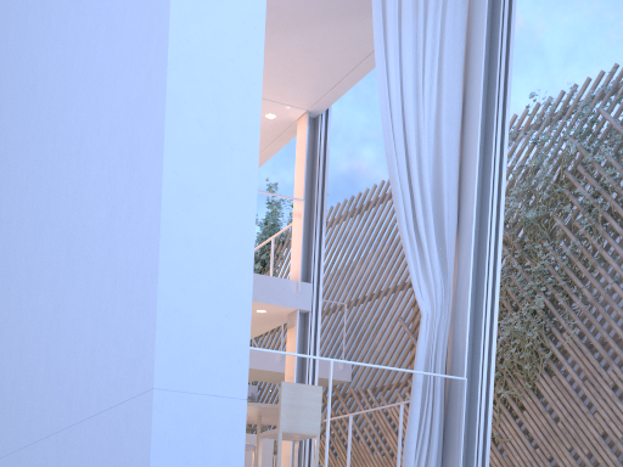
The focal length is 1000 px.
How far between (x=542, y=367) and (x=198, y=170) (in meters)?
4.95

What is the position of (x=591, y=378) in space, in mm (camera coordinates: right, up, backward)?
(1718, -851, -6223)

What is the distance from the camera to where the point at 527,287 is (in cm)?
679

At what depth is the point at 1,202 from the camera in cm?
417

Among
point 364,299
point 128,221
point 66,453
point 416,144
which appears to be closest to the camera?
point 128,221

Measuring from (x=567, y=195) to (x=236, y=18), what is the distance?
195 inches

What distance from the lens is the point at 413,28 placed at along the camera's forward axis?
492cm

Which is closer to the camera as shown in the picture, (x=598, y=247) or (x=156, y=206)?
(x=156, y=206)

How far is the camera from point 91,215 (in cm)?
260

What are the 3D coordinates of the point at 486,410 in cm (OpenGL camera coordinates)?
(78, -76, -450)

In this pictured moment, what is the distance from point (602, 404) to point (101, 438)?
4470mm

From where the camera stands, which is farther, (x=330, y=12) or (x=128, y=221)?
(x=330, y=12)

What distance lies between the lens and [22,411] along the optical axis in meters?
3.30

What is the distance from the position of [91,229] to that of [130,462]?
746 mm

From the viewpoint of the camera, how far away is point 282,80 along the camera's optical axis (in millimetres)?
6296

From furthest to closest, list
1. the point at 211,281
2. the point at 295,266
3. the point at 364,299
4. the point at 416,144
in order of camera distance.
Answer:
the point at 364,299 > the point at 295,266 > the point at 416,144 > the point at 211,281

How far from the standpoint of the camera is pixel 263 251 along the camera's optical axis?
10355 mm

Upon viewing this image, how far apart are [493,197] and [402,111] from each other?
0.54 meters

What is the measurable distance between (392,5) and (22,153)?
6.14ft

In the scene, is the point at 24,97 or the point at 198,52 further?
the point at 24,97

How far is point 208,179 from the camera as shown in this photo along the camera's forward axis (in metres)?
2.08

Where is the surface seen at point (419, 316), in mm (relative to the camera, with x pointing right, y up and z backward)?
(831, -624, -8011)

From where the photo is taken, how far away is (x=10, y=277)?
3801mm
